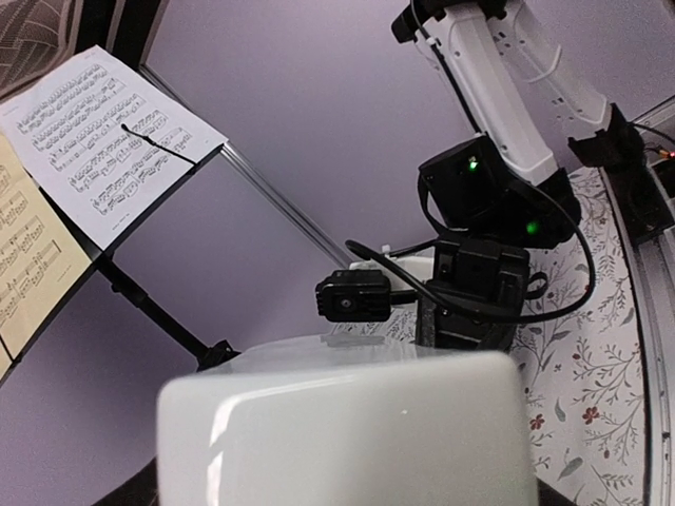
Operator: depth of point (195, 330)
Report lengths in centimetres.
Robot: 75.2 cm.
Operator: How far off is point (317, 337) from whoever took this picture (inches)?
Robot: 35.7 in.
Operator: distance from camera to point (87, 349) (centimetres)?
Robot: 59.3 cm.
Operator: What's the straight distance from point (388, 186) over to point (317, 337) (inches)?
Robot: 16.6 in.
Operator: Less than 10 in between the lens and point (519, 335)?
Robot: Nope.
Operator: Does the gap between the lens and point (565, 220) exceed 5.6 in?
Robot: Yep.
